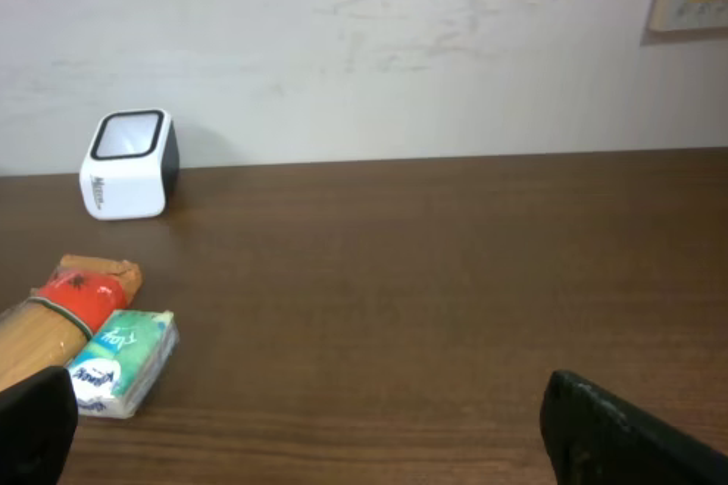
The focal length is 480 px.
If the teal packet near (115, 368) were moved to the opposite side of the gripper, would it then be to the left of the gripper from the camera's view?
No.
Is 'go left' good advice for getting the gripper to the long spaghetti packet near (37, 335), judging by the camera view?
Yes.
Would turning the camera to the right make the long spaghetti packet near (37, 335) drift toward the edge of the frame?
Yes.
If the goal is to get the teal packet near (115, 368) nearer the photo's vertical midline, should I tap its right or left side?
Left.
